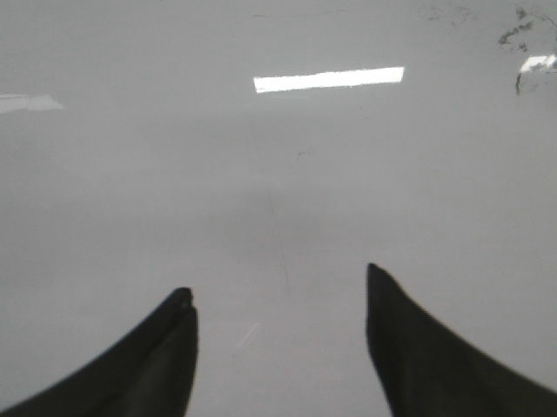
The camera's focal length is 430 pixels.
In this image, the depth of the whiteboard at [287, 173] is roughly 0.323 m.
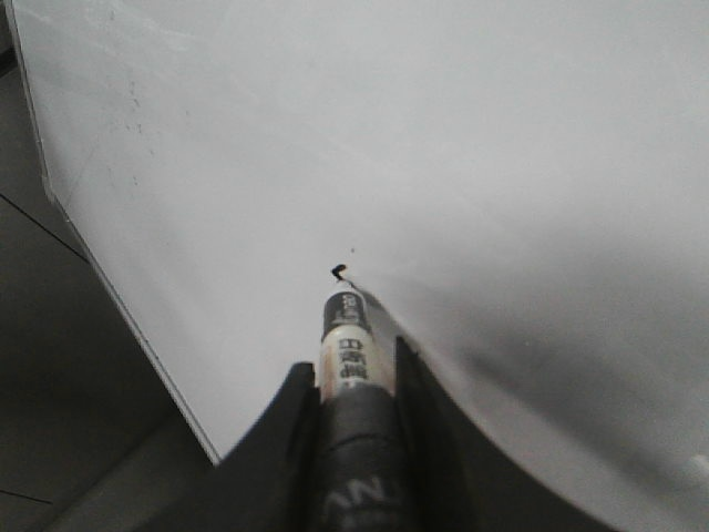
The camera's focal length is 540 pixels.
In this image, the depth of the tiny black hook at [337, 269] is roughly 0.218 m.
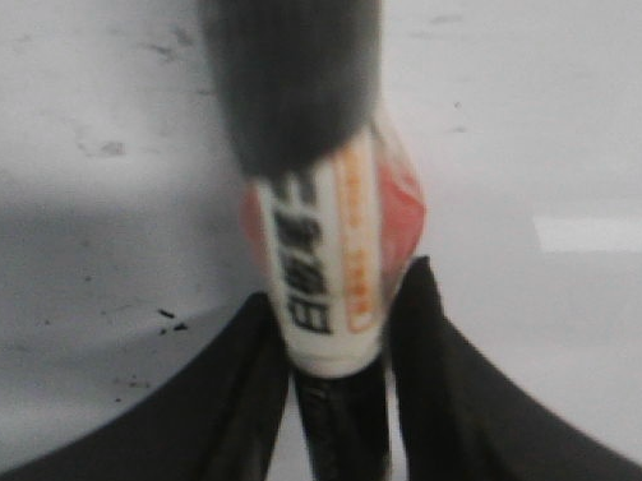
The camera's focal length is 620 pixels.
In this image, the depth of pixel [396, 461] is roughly 0.148 m.
